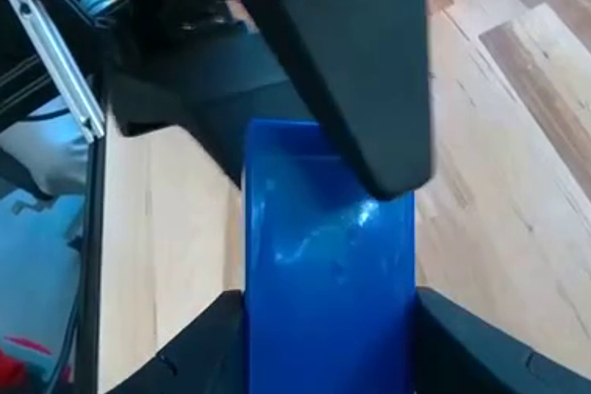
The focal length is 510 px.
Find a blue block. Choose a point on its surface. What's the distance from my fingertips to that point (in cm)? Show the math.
Where the fingertips would meet: at (338, 307), depth ≈ 10.9 cm
Blue block: at (332, 286), depth ≈ 10.1 cm
Forward = object depth − fingertip depth = 10.1 − 10.9 = -0.8 cm
Right of the fingertips ≈ -0.2 cm
Down from the fingertips ≈ -0.6 cm
Total distance = √(forward² + right² + down²) = √((-0.8)² + (-0.2)² + (-0.6)²) = 1.0 cm
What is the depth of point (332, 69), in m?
0.081
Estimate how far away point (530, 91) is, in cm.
29.2
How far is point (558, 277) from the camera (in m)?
0.239
